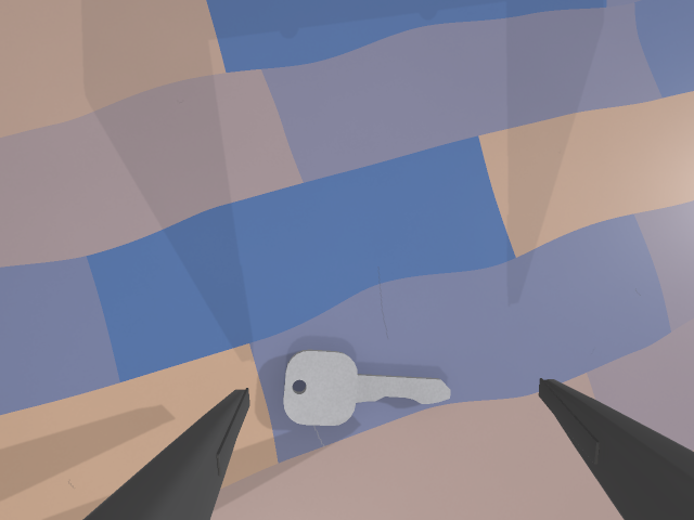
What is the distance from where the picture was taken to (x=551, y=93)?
148 millimetres

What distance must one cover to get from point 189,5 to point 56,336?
0.103 meters

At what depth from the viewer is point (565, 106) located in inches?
5.82

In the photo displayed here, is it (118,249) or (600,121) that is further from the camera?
(600,121)

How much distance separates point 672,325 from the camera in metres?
0.146

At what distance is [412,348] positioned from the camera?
133 mm

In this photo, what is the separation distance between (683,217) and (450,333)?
9.2cm

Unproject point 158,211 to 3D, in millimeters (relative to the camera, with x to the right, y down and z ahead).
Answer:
(-54, -14, 127)

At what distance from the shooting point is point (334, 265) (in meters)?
0.132

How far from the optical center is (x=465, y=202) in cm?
14.0

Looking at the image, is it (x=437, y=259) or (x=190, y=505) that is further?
(x=437, y=259)

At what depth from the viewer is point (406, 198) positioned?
13.7 centimetres

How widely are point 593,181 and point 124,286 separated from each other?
0.150 meters

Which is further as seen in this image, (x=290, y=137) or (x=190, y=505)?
(x=290, y=137)

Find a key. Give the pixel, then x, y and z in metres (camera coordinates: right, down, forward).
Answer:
(346,388), at (0.000, 0.037, 0.126)

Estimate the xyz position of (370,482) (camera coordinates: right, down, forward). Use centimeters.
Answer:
(0.7, 6.5, 12.8)

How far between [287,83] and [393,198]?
4.8cm

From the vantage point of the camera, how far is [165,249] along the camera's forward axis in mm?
126
